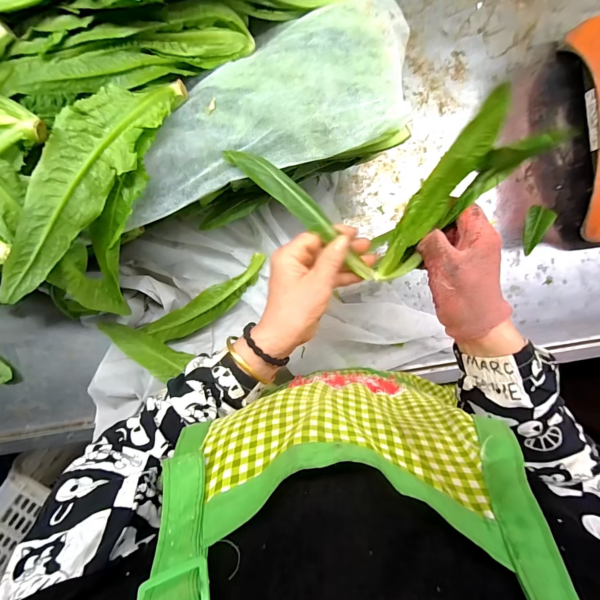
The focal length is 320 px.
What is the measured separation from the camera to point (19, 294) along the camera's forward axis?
26.4 cm

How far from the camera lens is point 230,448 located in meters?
0.204

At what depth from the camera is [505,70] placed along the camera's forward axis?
1.513ft

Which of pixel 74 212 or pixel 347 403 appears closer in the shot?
pixel 347 403

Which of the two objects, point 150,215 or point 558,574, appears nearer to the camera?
point 558,574

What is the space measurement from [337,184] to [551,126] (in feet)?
1.091

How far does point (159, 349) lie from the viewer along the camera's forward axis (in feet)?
1.432

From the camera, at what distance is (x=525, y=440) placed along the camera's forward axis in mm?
293

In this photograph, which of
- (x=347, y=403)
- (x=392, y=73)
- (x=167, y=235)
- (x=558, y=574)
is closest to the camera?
(x=558, y=574)

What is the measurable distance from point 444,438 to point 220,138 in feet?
1.028

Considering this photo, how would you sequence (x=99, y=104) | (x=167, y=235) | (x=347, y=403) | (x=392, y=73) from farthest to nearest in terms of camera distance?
1. (x=167, y=235)
2. (x=392, y=73)
3. (x=99, y=104)
4. (x=347, y=403)

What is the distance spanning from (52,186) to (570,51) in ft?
2.129

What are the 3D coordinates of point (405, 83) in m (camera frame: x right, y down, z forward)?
(0.150, -0.309, 0.459)

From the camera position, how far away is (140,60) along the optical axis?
28.7 centimetres

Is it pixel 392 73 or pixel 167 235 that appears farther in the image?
pixel 167 235

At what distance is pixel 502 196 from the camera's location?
0.475 metres

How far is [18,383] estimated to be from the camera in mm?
449

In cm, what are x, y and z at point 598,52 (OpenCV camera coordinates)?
(36.3, -30.2, 39.2)

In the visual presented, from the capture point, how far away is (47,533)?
0.724 feet

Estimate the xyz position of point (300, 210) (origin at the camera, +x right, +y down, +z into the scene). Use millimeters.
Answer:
(0, -84, 300)

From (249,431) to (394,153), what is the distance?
422 millimetres

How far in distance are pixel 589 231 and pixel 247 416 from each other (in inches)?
20.76

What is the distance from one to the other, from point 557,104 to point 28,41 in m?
0.652
